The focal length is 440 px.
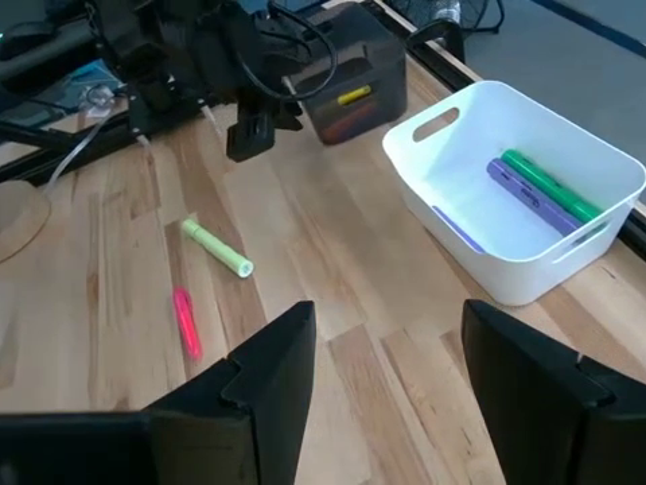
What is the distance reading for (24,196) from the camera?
24.78 inches

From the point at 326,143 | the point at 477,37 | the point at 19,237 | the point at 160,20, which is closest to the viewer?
the point at 160,20

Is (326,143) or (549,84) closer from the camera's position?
(326,143)

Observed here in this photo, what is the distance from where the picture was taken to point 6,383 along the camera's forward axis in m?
0.47

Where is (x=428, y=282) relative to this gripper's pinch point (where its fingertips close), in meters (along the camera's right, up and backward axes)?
(0.080, -0.018, -0.289)

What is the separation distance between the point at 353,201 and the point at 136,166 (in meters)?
0.36

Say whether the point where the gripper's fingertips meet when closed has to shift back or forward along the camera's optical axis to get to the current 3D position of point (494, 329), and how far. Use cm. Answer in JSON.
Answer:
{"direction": "back", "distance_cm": 2.4}

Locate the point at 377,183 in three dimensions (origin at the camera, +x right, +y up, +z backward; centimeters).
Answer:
(6.4, 6.7, -49.5)

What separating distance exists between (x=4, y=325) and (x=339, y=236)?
405 mm

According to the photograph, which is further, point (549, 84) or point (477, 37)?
point (477, 37)

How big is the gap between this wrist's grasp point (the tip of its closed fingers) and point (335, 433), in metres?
0.27

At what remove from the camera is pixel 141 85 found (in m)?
0.67

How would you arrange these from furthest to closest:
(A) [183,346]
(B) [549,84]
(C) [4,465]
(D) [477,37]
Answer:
(D) [477,37] → (B) [549,84] → (A) [183,346] → (C) [4,465]

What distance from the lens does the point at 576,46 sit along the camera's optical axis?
1.89 meters

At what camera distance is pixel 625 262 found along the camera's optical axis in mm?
351

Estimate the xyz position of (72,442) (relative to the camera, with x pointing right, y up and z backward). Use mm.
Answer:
(-21, -17, -37)

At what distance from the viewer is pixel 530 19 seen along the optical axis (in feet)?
6.93

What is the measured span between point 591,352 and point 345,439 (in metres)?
0.20

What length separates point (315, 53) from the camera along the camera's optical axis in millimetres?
470

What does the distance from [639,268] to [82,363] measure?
532 mm

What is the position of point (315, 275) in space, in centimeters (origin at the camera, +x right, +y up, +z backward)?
(-0.6, -3.3, -44.1)

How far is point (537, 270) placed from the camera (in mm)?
309

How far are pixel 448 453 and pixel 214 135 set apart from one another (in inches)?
20.72

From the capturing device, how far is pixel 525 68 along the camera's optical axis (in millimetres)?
1893

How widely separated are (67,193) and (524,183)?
0.63m

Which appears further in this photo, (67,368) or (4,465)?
(67,368)

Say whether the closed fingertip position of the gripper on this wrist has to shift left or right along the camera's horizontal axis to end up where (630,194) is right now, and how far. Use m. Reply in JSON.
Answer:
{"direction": "right", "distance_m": 0.206}
